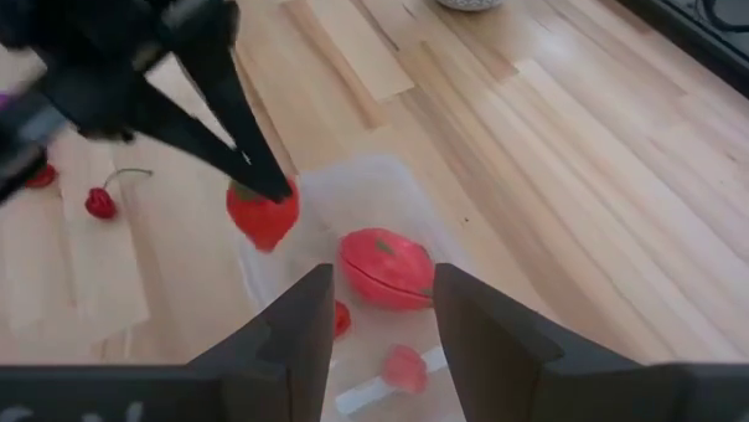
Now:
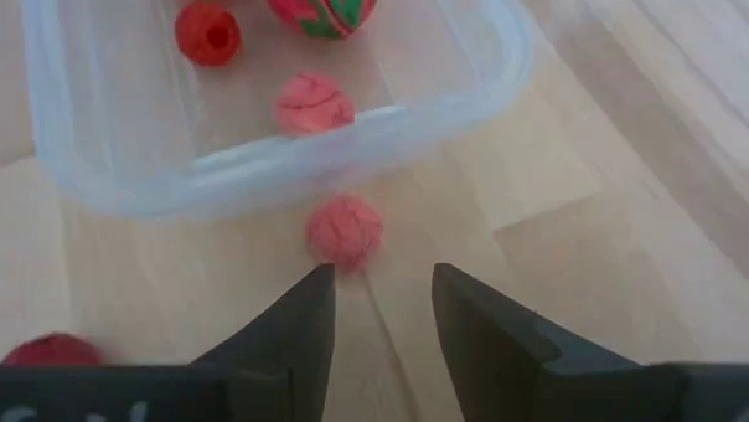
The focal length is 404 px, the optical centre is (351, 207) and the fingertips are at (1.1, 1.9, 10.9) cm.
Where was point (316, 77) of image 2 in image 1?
[405, 349]
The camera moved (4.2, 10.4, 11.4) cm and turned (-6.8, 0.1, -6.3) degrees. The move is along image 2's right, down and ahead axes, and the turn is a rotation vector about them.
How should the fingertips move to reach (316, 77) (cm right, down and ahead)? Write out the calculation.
In image 1: (405, 349)
Lens distortion: small
Without the rotation = (405, 349) rotated by (6.8, -0.1, 6.3) degrees = (390, 302)
Disparity in y = 302 - 77 = 225 px
Pixels from centre = 302 - 207 = 95 px
Depth = (focal length * move down - pixels from centre * move ahead) / disparity = (404 * 10.4 - 95 * 11.4) / 225 = (4201.6 - 1083) / 225 = 3118.6 / 225 = 13.9 cm
Right of the camera = (x - centre x) * depth / focal length = (316 - 351) * 13.9 / 404 = -1.2 cm
Down from the camera = (y - centre y) * depth / focal length = (77 - 207) * 13.9 / 404 = -4.5 cm
Offset = (right, down, depth) - fingertips = (-1.2, -4.5, 13.9) - (1.1, 1.9, 10.9) = (-2.3, -6.4, 3.0) cm
Is that point where the fingertips would close? no
